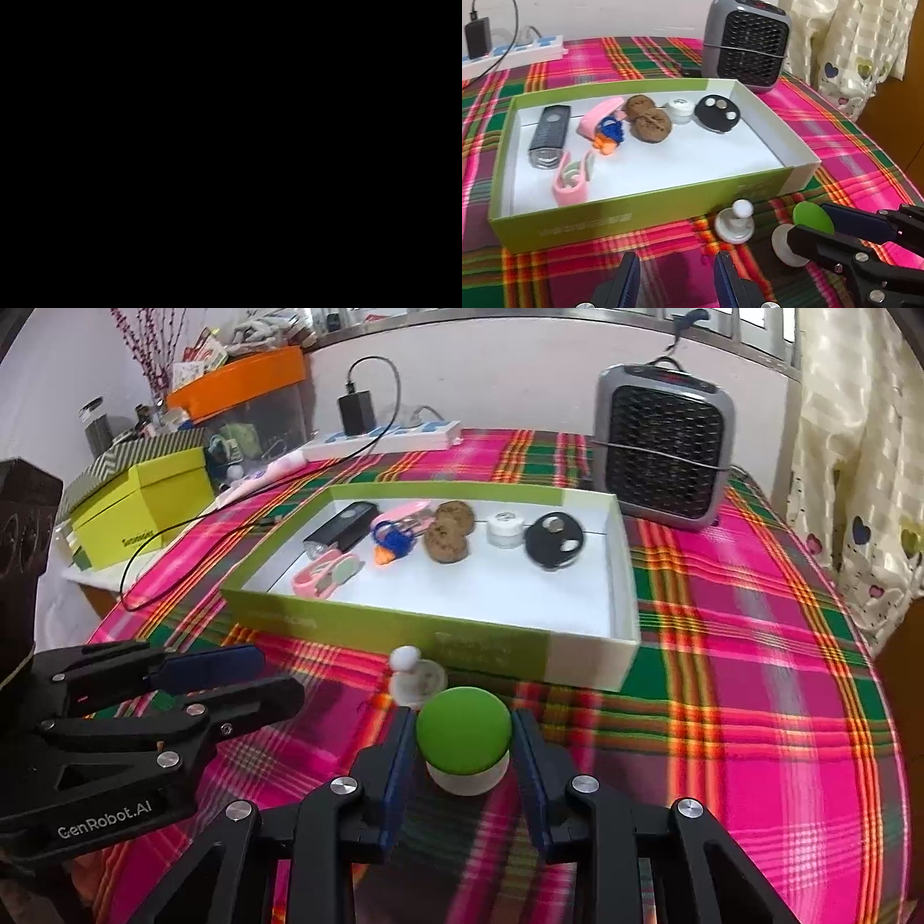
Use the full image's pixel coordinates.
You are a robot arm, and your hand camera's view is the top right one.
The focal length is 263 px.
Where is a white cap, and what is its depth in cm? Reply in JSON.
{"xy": [680, 109], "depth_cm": 24.1}
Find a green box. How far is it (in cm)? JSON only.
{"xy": [609, 219], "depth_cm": 14.6}
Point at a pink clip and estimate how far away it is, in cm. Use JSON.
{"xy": [573, 179], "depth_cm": 16.3}
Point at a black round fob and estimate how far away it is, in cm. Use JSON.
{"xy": [718, 113], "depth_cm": 24.8}
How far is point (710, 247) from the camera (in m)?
0.165
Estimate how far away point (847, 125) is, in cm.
34.7
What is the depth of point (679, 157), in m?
0.219
